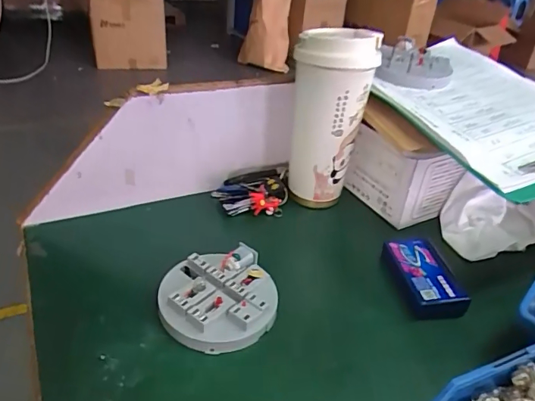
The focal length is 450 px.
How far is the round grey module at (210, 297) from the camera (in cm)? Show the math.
Edge pixels: (157, 297), (278, 297)
Physical span: about 10.7 cm
Apparent span = 278 - 157 = 121 px
Distance = focal length * physical span / apparent span = 450 * 10.7 / 121 = 39.8 cm
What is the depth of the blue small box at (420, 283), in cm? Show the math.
Edge pixels: (394, 240), (450, 318)
Physical span: about 9.5 cm
Apparent span = sqrt((450 - 394)^2 + (318 - 240)^2) = 96 px
Distance = focal length * physical span / apparent span = 450 * 9.5 / 96 = 44.5 cm
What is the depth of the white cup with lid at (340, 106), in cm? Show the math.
Edge pixels: (339, 27), (329, 207)
Physical span: about 20.4 cm
Apparent span = sqrt((339 - 329)^2 + (207 - 27)^2) = 180 px
Distance = focal length * physical span / apparent span = 450 * 20.4 / 180 = 51.0 cm
